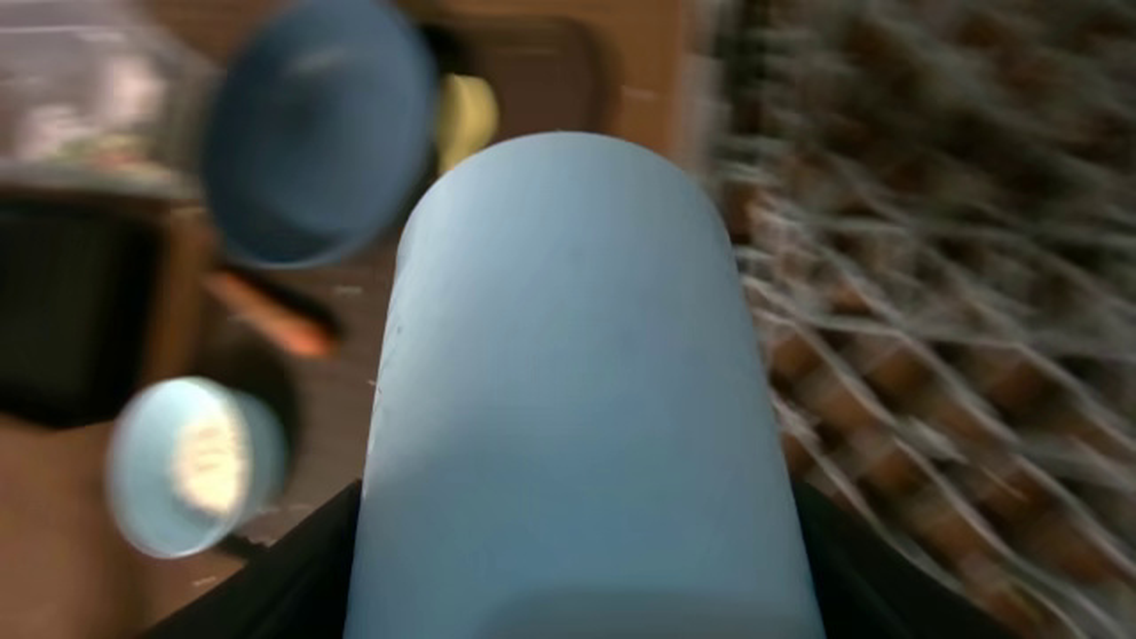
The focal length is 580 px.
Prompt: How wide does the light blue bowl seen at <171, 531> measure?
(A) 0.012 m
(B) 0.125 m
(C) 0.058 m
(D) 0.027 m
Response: (B) 0.125 m

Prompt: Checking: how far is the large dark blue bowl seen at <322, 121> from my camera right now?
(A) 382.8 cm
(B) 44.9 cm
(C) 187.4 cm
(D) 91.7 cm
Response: (B) 44.9 cm

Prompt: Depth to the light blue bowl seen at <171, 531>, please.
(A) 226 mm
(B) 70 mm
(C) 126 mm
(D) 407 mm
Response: (D) 407 mm

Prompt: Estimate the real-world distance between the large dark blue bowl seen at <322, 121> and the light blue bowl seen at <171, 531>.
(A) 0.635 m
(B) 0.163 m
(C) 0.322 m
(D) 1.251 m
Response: (C) 0.322 m

